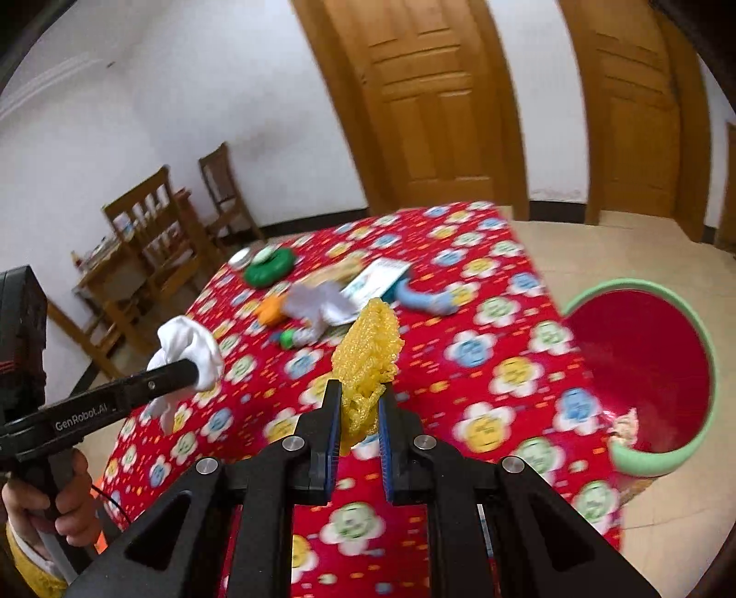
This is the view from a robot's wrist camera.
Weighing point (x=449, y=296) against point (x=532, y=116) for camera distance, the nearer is point (x=449, y=296).
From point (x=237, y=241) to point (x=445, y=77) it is 213.3 centimetres.
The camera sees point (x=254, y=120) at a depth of 147.5 centimetres.
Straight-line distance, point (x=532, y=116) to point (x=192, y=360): 155.2 centimetres.
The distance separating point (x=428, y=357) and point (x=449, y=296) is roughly 6.1 centimetres.
